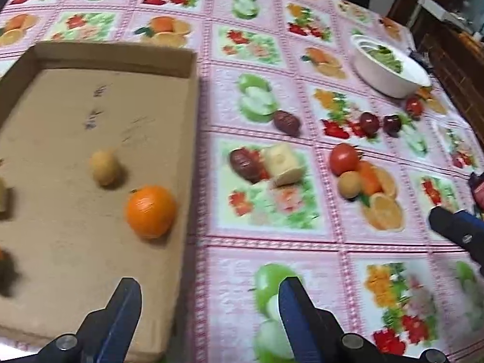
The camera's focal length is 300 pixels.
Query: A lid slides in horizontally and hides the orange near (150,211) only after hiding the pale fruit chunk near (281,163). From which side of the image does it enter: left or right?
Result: right
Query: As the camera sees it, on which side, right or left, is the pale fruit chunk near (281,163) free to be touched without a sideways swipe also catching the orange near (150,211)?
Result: right
